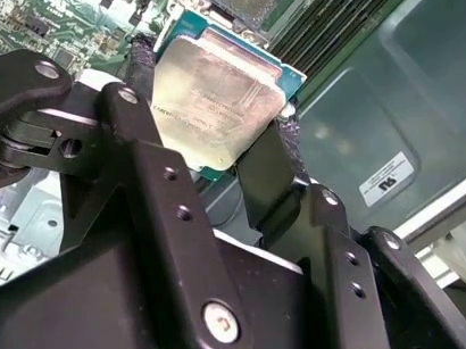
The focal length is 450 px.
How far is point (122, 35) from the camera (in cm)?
30.7
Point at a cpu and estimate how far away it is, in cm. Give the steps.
Pixel: (221, 88)
Edges: (156, 63), (263, 131)
Apparent size = √((263 - 156)² + (131 - 63)²) = 127 px
Real size ≈ 4.2 cm
Distance = focal length × real size / apparent size = 450 × 4.2 / 127 = 14.9 cm
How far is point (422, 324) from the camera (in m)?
0.093
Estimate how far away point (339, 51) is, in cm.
30.4
